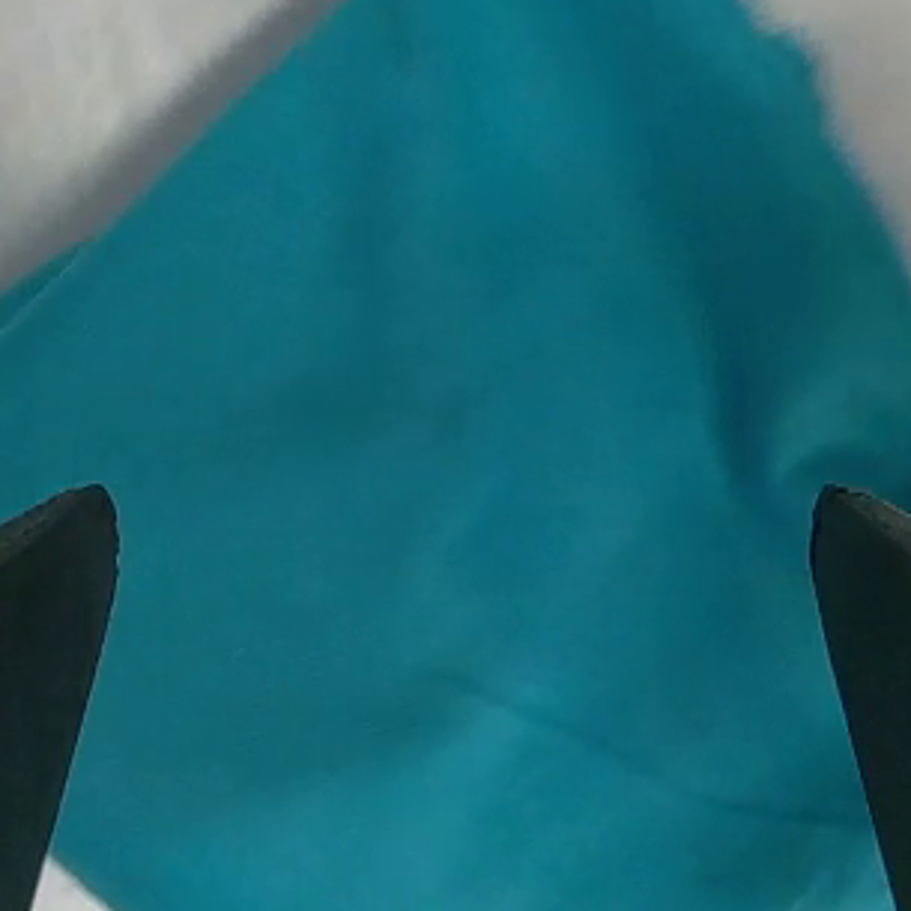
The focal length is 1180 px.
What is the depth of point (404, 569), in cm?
22.7
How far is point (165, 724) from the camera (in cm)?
21.1
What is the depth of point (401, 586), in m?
0.23
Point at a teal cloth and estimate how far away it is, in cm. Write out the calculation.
Location: (470, 374)
Endpoints: (118, 907), (891, 244)
Span in the image = sqrt((891 - 118)^2 + (907 - 244)^2) = 1018 px
Physical span: about 19.6 cm
Depth = focal length * physical span / span in the image = 1180 * 19.6 / 1018 = 22.7 cm
